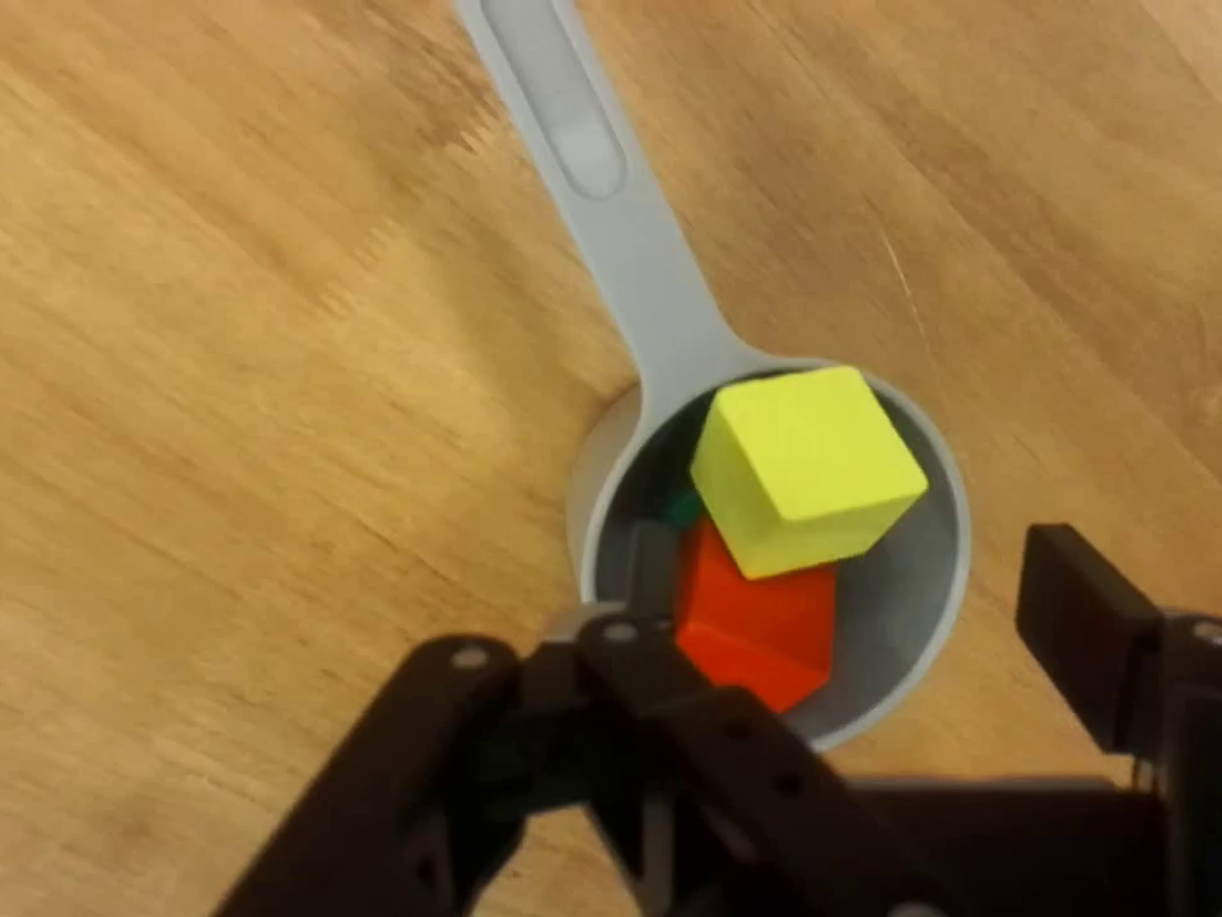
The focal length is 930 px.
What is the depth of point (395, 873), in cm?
8.2
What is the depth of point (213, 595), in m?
0.218
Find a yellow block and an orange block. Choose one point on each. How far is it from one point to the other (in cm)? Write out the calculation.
Yellow block: at (808, 475), depth: about 17.0 cm
Orange block: at (752, 622), depth: about 18.9 cm
Offset across the image: about 3.1 cm
Depth offset = 18.9 - 17.0 = 1.9 cm
Total distance = sqrt(offset across the image^2 + depth offset^2) = sqrt(3.1^2 + 1.9^2) = 3.6 cm
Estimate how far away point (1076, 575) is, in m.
0.142
